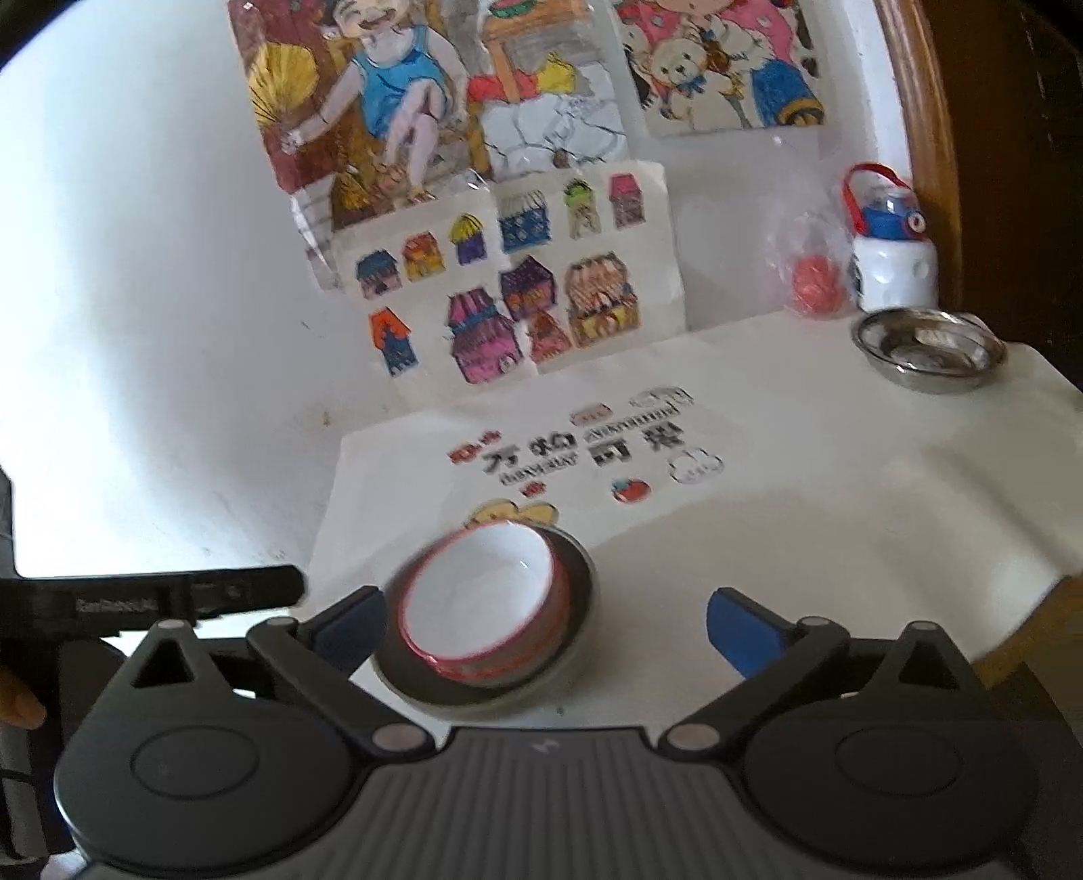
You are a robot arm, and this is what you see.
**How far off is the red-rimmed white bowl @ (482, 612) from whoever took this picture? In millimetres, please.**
Somewhere near 246 mm.

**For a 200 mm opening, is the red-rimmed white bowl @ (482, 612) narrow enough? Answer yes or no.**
Yes.

